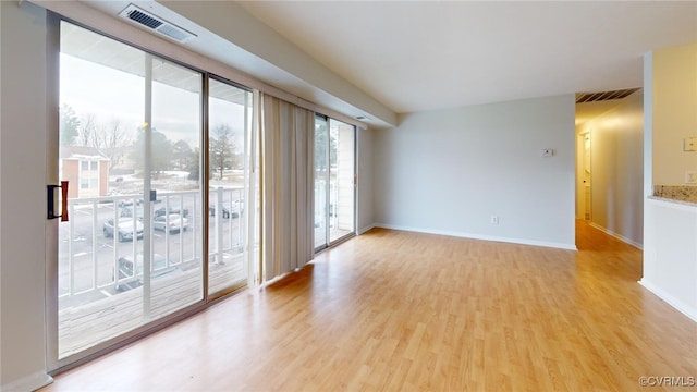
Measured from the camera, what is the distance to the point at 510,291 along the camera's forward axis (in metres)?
2.81

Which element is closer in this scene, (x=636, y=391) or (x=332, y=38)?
(x=636, y=391)

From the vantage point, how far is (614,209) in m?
5.18

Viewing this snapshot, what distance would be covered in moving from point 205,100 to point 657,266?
4626 mm

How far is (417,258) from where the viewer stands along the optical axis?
3.92 m

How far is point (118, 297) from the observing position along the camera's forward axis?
2430 mm

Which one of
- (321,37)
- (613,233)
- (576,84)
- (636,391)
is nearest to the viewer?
(636,391)

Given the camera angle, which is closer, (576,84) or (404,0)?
(404,0)

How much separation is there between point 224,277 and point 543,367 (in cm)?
296

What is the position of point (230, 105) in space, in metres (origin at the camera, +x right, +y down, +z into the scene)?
(-1.25, -0.96, 2.90)

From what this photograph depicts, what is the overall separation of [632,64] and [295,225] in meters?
4.37

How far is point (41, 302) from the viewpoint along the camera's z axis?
1531 mm

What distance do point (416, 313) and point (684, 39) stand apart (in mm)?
3574

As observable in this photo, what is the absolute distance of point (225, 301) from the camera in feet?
8.50

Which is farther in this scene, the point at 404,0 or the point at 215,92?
the point at 215,92

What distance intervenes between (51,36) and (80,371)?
1963 millimetres

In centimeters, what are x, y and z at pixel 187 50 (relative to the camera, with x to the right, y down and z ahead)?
(-122, -111, 208)

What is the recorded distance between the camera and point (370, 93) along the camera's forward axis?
4.33 meters

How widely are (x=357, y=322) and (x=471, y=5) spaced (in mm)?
2596

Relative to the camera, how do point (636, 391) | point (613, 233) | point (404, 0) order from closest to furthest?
point (636, 391) < point (404, 0) < point (613, 233)

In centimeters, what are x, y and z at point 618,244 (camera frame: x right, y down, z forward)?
(455, 82, 462)

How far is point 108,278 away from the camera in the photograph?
2463mm

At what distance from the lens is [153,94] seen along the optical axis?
2143mm
